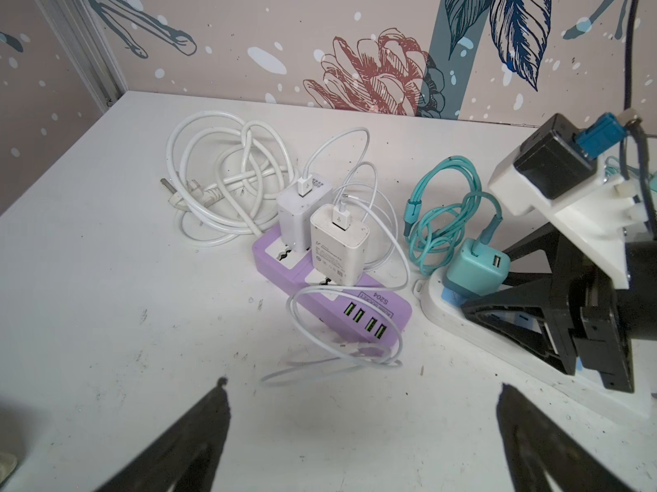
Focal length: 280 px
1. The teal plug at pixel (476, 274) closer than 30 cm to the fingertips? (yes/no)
Yes.
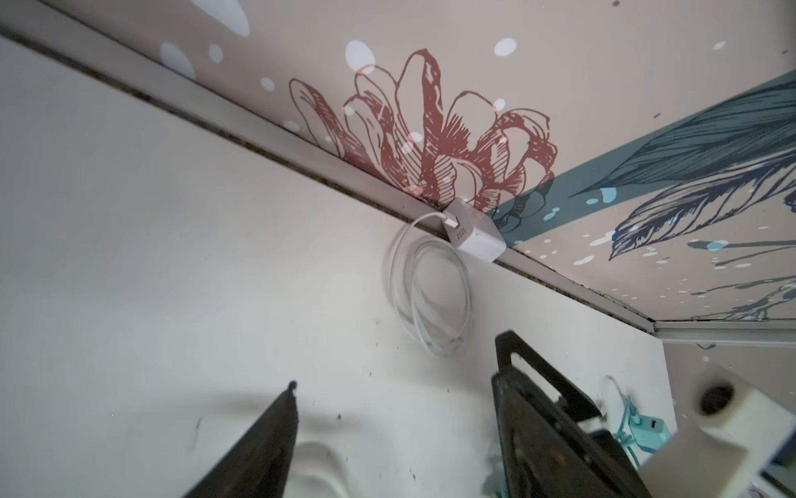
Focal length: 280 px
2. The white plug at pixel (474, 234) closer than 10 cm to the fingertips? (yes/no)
No.
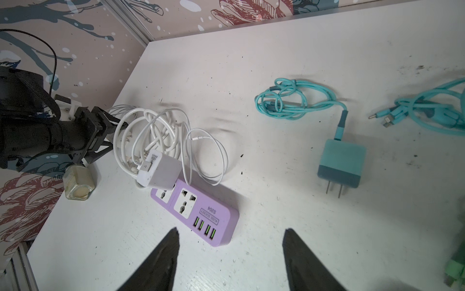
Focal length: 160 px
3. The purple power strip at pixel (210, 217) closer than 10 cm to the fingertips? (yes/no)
No.
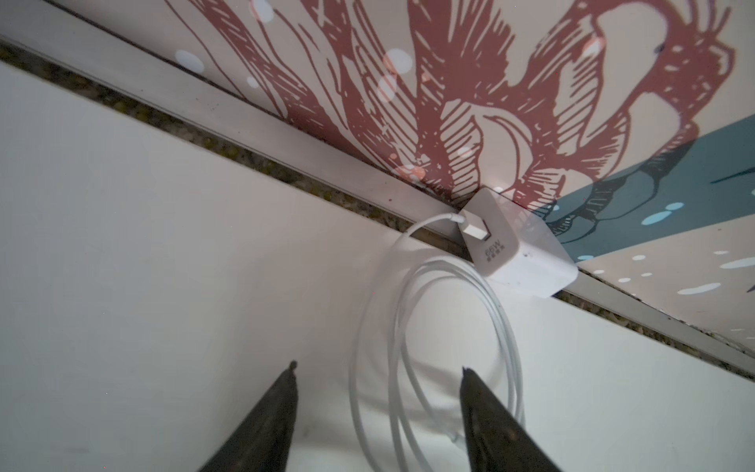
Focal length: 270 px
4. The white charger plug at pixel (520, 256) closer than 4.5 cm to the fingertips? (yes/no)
No.
